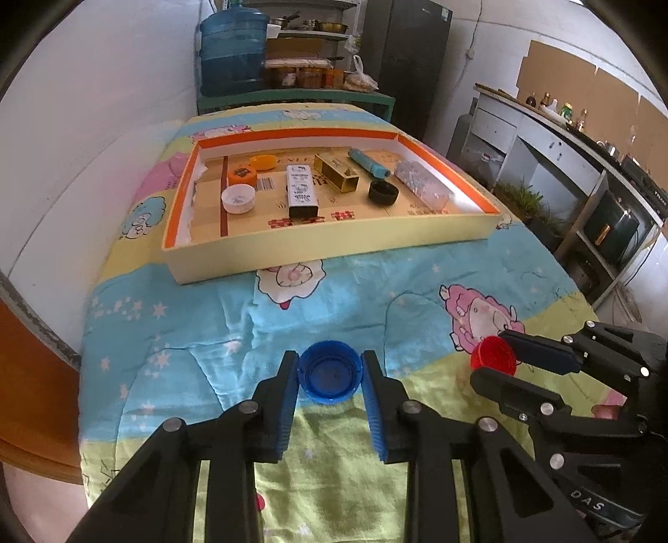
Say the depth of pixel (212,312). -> About 0.147 metres
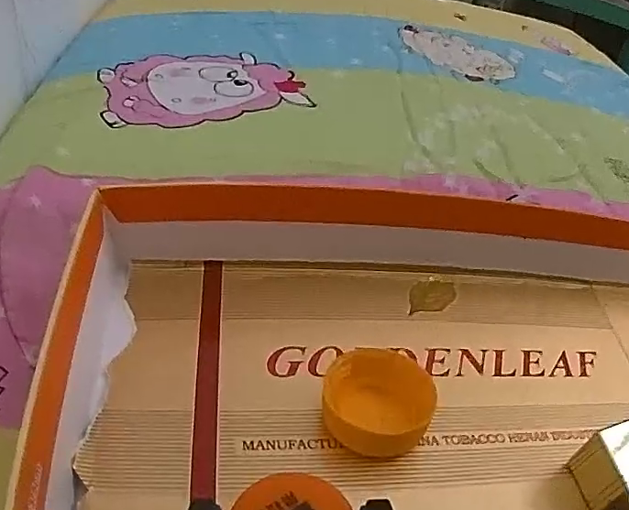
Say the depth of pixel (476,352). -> About 0.173 metres
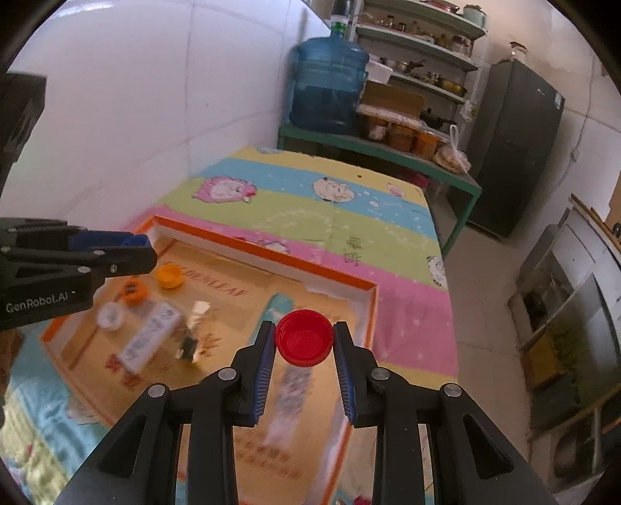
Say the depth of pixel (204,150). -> About 0.454 metres
